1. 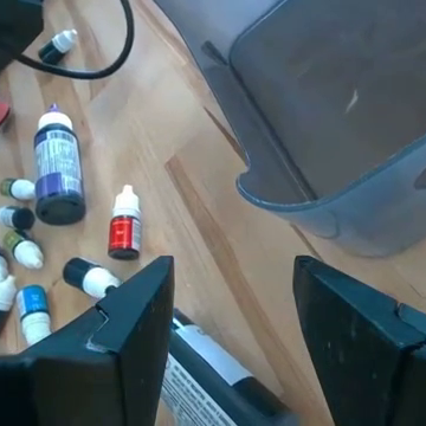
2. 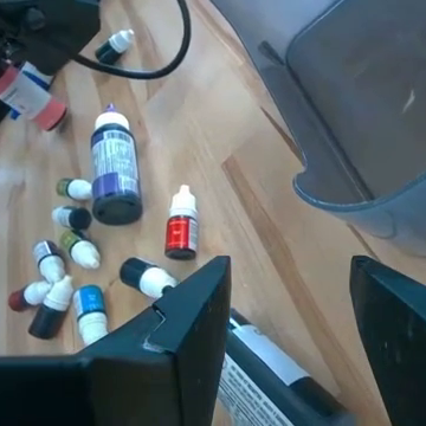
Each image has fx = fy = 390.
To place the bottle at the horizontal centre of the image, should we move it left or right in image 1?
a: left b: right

b: right

